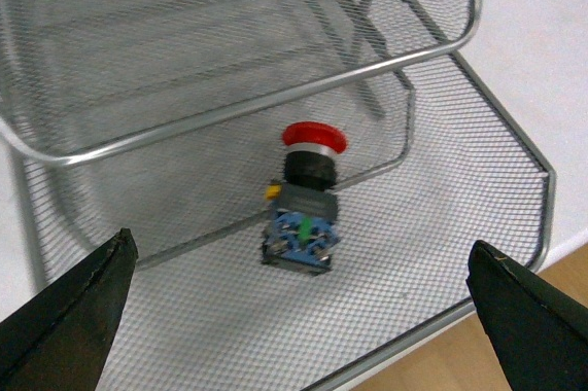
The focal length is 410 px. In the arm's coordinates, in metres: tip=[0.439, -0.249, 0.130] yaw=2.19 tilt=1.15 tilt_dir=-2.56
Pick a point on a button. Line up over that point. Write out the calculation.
Button: at (305, 207)
Where the gripper would land: (235, 362)
Error right in the image ≈ 0.026 m
Error up in the image ≈ 0.059 m
Image right, in the arm's axes = (cos(yaw), sin(yaw)) = (cos(2.19), sin(2.19)) = (-0.580, 0.814)
Image up, in the arm's axes = (-sin(yaw), cos(yaw)) = (-0.814, -0.580)
Move = error right × image right + error up × image up = 0.026 × (-0.580, 0.814) + 0.059 × (-0.814, -0.580) = (-0.063, -0.013) m
New position = tip + move = (0.439, -0.249) + (-0.063, -0.013) = (0.376, -0.262) m
Distance to move = √((-0.063)² + (-0.013)²) = 0.064 m
Lined up before the move (within 0.02 m)? 0.064 ≥ 0.02, so no
